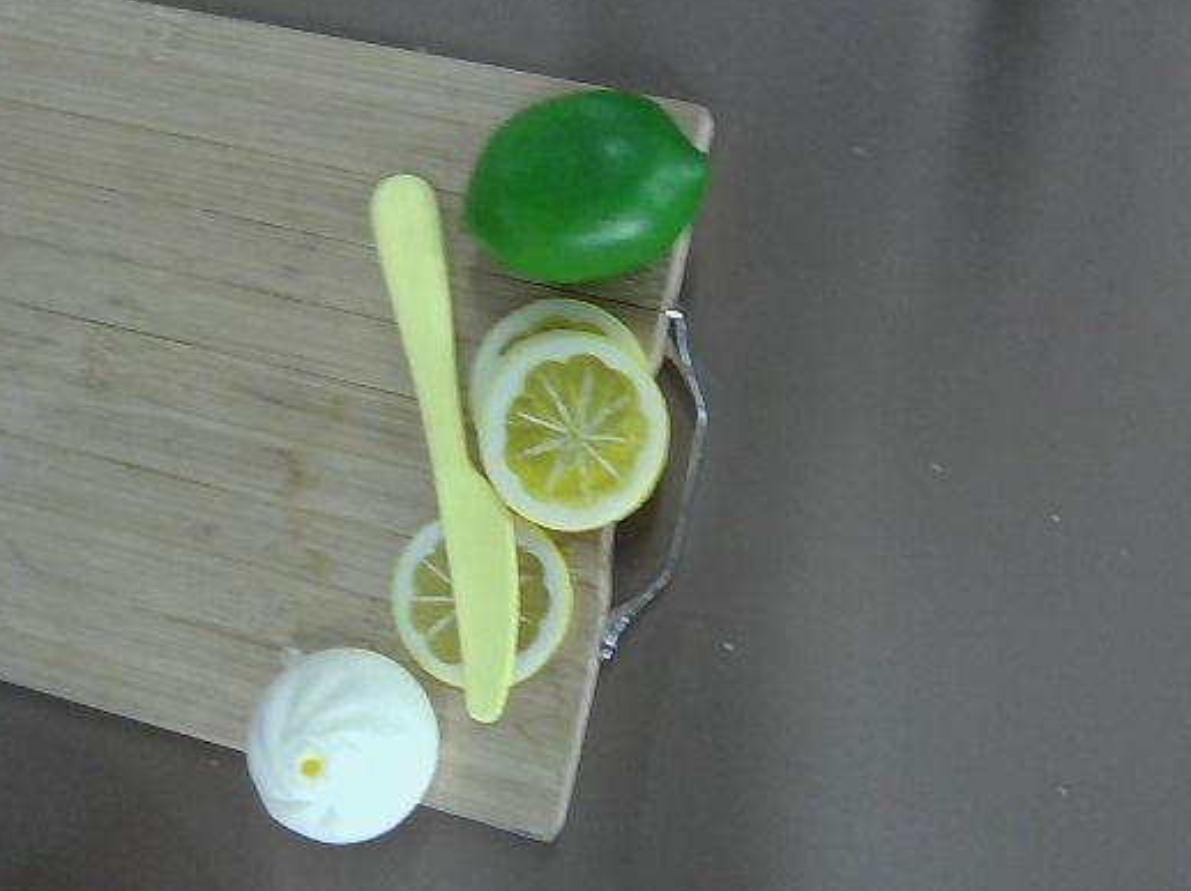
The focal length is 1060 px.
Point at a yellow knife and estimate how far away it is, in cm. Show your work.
Pixel: (404, 208)
Edge pixels: (403, 174), (506, 701)
Apparent span = sqrt((506 - 403)**2 + (701 - 174)**2) = 537 px
Real span ~ 17.0 cm
Depth = focal length * real span / apparent span = 1060 * 17.0 / 537 = 33.6 cm
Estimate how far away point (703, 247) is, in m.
0.35
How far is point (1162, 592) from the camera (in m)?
0.33
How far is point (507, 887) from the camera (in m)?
0.36
